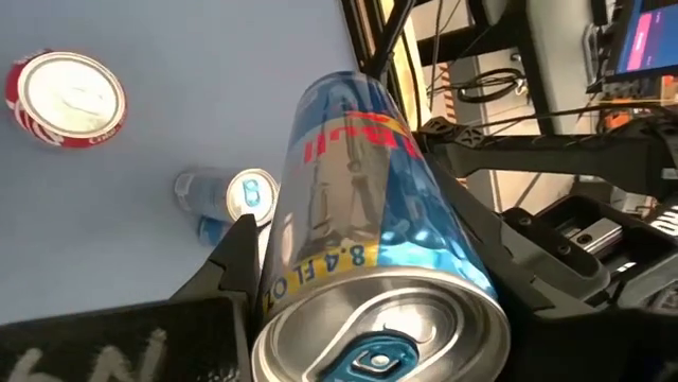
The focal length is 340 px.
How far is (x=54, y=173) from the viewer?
0.296m

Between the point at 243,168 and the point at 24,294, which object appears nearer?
the point at 24,294

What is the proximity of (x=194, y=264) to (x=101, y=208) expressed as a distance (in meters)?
0.116

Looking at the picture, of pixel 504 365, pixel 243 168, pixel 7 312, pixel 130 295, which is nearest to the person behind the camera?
pixel 504 365

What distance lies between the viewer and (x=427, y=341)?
0.263ft

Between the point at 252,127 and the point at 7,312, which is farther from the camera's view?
the point at 252,127

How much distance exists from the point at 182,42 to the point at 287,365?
377mm

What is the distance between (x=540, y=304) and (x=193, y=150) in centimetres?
38.1

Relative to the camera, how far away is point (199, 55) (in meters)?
0.373

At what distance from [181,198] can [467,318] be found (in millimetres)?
357

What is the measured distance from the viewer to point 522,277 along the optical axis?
75mm

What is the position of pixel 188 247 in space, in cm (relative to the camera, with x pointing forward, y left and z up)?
(39.0, 17.8, -6.3)

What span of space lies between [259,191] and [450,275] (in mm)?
247

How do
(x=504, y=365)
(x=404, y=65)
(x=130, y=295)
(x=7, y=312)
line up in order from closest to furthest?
(x=504, y=365) → (x=7, y=312) → (x=130, y=295) → (x=404, y=65)

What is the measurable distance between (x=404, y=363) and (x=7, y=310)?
0.367 m

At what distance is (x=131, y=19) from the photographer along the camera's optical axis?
0.323 metres

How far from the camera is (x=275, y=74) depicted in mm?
445

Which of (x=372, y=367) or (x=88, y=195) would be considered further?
(x=88, y=195)

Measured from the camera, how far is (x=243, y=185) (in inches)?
11.22

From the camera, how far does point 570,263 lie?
16.1cm

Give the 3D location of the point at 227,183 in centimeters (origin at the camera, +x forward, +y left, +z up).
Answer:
(28.4, 9.7, 0.8)

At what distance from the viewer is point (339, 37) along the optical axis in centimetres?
51.6

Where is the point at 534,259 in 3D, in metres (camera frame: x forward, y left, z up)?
(0.170, -0.095, -0.033)
